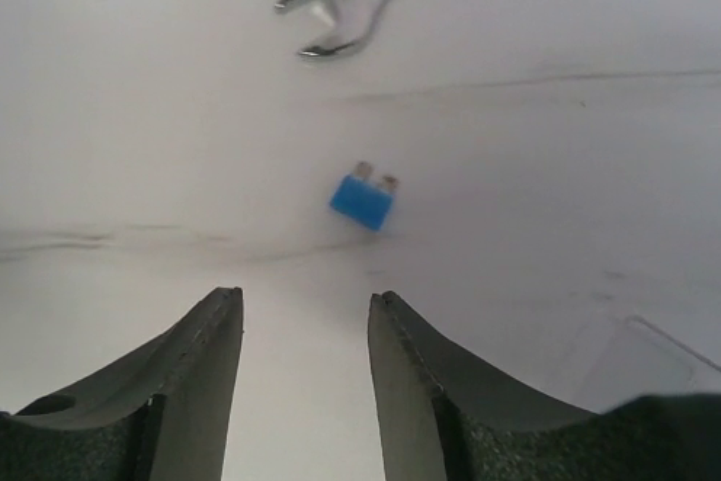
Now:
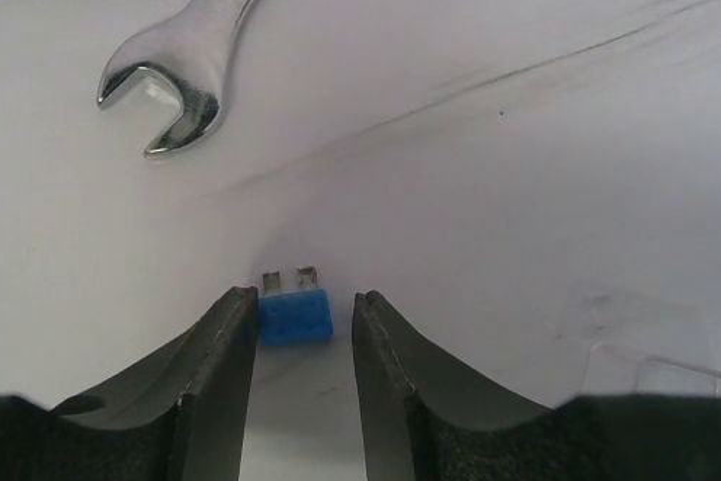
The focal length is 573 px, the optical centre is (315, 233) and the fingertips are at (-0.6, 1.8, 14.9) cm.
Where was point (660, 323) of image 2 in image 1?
[662, 307]
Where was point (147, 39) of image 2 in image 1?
out of view
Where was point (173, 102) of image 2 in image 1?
[330, 22]
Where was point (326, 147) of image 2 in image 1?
[434, 89]
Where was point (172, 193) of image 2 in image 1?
[307, 89]
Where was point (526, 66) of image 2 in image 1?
[617, 73]
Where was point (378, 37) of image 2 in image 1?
[503, 17]
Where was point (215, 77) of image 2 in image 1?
[367, 13]
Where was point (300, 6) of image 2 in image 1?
out of view
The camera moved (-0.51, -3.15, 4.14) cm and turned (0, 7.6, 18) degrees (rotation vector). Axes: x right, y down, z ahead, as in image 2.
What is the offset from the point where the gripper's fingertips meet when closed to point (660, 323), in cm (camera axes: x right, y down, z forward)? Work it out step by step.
Match in image 1: (662, 307)
Lens distortion: small
With the camera's turn undone = (662, 307) rotated by (0, -7.6, -18) degrees = (572, 210)
Shift in y = 210 − 323 = -113 px
Pixels from centre = 210 − 233 = -23 px
Depth = (focal length × move down − pixels from centre × move ahead) ÷ shift = (573 × (-3.15) − (-23) × 4.14) ÷ (-113) = (-1804.95 − (-95.22)) ÷ (-113) = -1709.73 ÷ (-113) = 15.1 cm
Right of the camera ≈ 9.3 cm
Down from the camera ≈ 2.4 cm
Offset = (right, down, depth) − fingertips = (9.3, 2.4, 15.1) − (-0.6, 1.8, 14.9) = (9.9, 0.6, 0.2) cm
Between the fingers? no
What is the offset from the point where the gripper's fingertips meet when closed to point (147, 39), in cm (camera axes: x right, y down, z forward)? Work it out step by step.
Match in image 1: out of view, so can't triangulate
Estimated depth ≈ 15.1 cm
Right of the camera = (x − centre x) × depth ÷ focal length = (147 − 315) × 15.1 ÷ 573 = -4.4 cm
Down from the camera = (y − centre y) × depth ÷ focal length = (39 − 233) × 15.1 ÷ 573 = -5.1 cm
Offset = (right, down, depth) − fingertips = (-4.4, -5.1, 15.1) − (-0.6, 1.8, 14.9) = (-3.8, -6.9, 0.2) cm
Between the fingers? no
